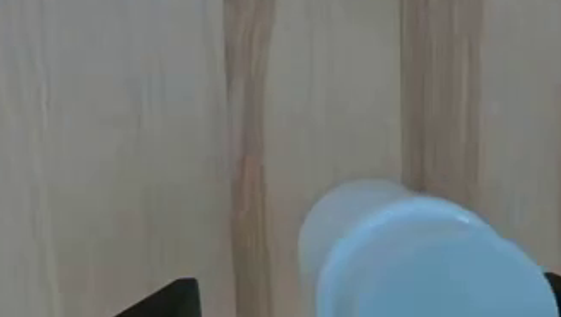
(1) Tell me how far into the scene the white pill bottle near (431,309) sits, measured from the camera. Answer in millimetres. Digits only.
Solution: 85
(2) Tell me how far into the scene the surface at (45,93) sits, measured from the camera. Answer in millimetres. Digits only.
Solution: 152
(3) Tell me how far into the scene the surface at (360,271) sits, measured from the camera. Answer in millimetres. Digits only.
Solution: 90
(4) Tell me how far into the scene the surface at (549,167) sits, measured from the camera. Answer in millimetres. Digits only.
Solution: 159
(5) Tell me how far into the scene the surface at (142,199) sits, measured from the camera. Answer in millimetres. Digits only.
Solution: 154
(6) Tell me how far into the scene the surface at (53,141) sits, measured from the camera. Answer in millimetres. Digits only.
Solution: 152
